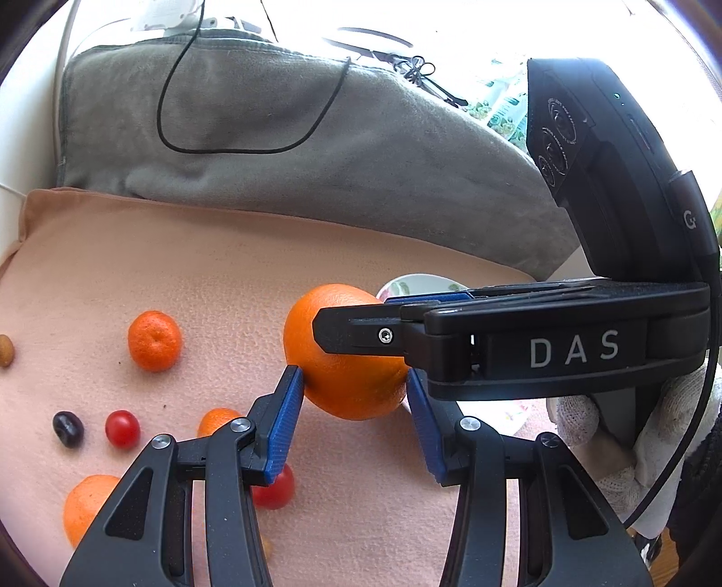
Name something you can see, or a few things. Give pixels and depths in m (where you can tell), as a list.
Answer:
- bowl (417, 283): 0.276 m
- dark grape (68, 429)

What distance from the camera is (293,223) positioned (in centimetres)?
29.3

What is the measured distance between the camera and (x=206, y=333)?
0.189 meters

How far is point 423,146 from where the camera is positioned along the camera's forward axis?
0.811ft

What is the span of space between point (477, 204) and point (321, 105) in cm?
22.5

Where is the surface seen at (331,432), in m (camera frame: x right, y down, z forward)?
(-0.017, 0.091, 0.176)

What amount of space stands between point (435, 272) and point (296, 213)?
182 millimetres

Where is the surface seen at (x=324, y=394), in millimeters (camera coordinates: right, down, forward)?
(-14, 43, 120)

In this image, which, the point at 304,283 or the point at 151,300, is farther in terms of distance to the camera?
the point at 304,283

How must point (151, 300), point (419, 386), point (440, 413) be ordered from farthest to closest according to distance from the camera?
point (151, 300)
point (419, 386)
point (440, 413)

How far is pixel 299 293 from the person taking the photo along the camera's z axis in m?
0.247

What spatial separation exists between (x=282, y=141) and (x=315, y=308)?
0.624 feet

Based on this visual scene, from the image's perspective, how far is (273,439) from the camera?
0.072m

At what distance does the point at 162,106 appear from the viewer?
0.541ft

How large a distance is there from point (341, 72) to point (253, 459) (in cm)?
28.9

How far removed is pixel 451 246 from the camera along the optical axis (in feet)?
1.239

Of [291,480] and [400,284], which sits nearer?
[291,480]

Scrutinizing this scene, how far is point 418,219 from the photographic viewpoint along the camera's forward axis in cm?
32.5
